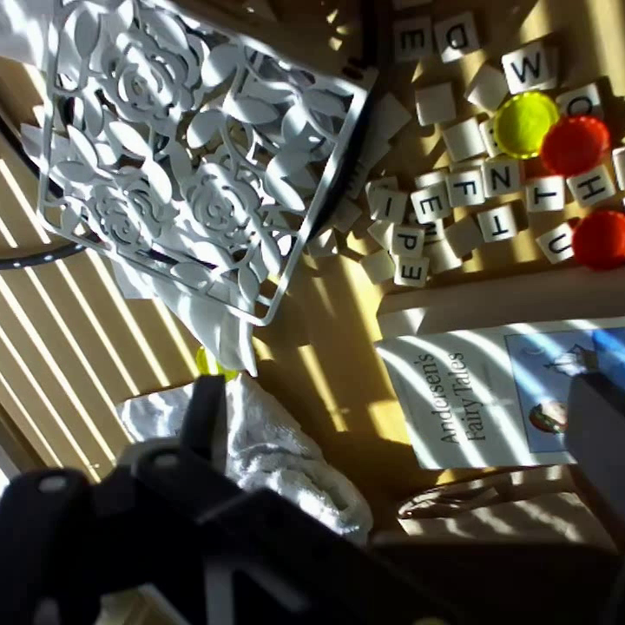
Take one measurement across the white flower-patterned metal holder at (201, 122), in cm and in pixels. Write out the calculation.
Actual span ≈ 17.1 cm
Edges: (46, 77), (323, 201)
Span in the image = √((323 − 46)² + (201 − 77)²) = 303 px
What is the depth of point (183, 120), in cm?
32.9
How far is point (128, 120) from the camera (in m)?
0.340
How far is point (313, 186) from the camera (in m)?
0.329
